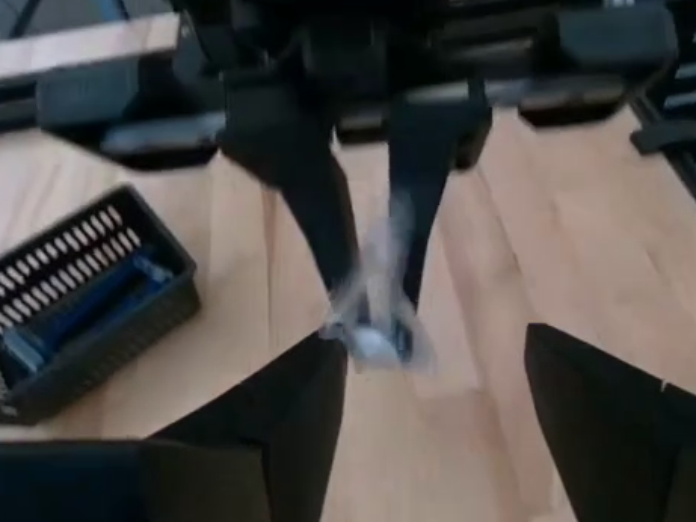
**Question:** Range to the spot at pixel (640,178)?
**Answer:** Looks like 37.1 centimetres.

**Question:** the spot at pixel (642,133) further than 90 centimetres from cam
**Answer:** no

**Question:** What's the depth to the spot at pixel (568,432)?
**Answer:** Approximately 8.2 centimetres.

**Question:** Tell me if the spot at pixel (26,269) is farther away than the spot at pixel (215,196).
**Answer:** no

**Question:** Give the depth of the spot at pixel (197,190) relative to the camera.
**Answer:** Roughly 44.1 centimetres.

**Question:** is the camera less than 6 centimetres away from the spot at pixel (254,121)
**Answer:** no

